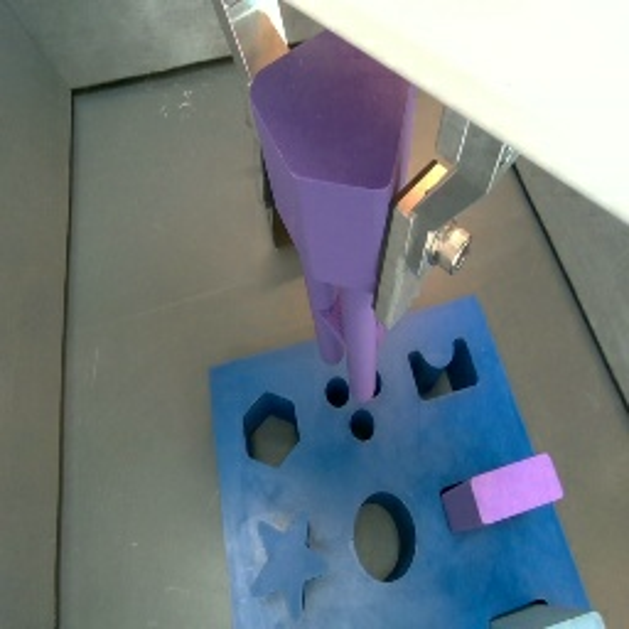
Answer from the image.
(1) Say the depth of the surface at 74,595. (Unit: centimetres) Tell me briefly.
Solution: The camera is separated from the surface at 74,595 by 28.9 centimeters.
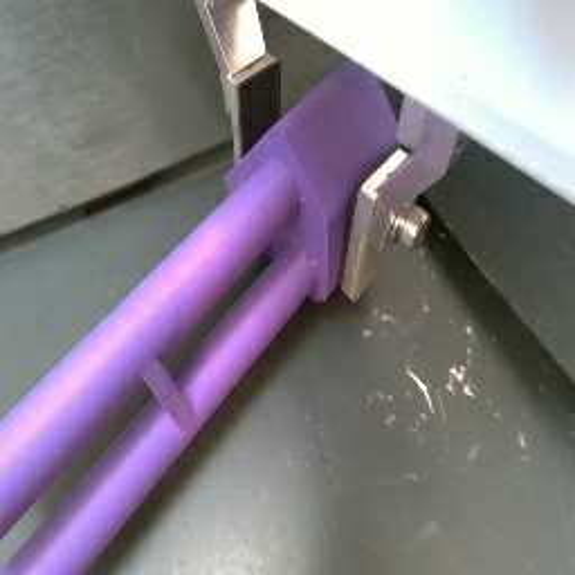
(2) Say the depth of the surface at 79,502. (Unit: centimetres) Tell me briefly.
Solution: The camera is separated from the surface at 79,502 by 10.4 centimeters.
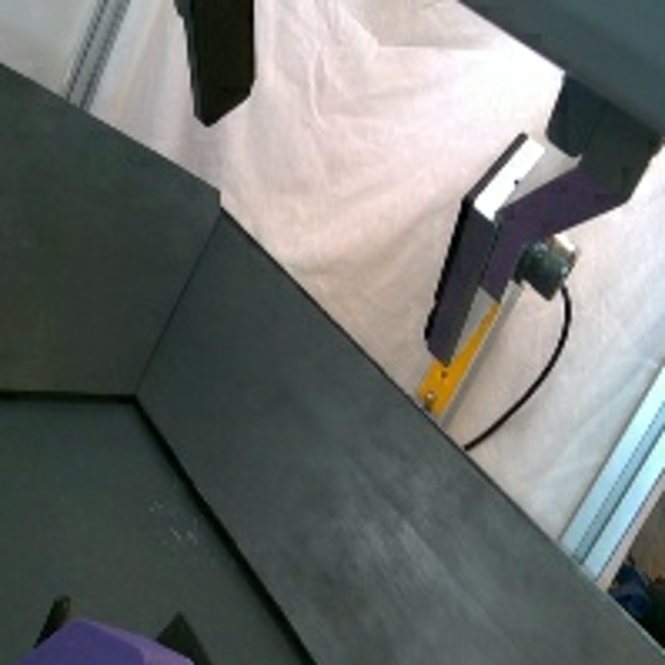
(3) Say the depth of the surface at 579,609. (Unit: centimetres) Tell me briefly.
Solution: The camera is separated from the surface at 579,609 by 43.9 centimeters.
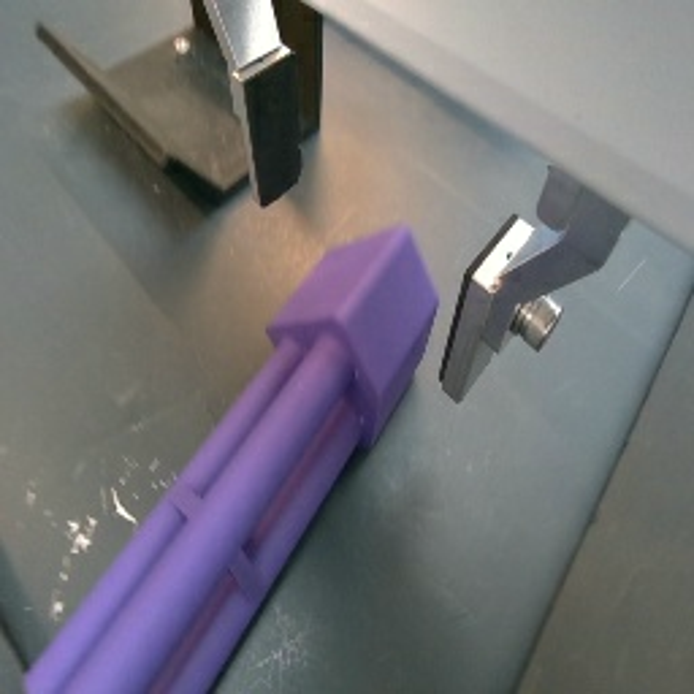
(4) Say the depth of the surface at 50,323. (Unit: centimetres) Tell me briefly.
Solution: The camera is separated from the surface at 50,323 by 19.0 centimeters.
